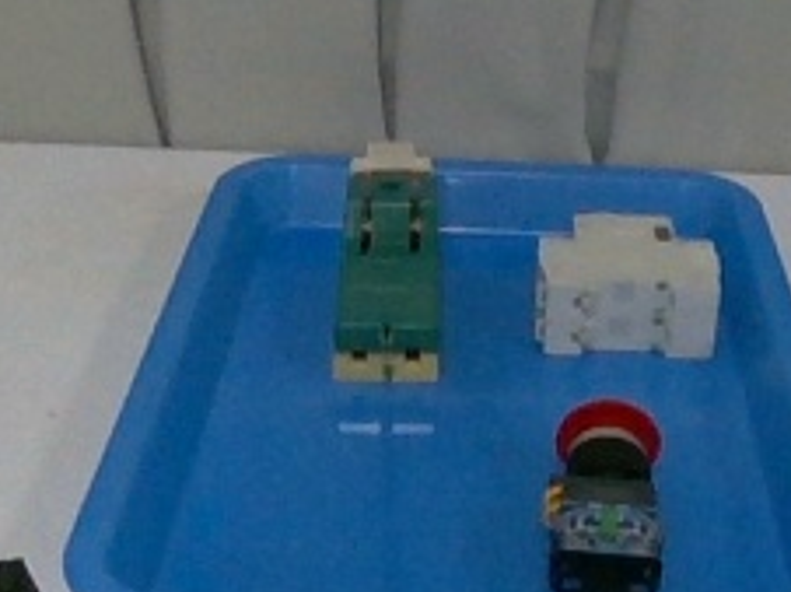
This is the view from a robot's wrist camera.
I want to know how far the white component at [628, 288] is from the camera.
The camera is 59 centimeters from the white component at [628, 288].
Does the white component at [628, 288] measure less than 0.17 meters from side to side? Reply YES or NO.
YES
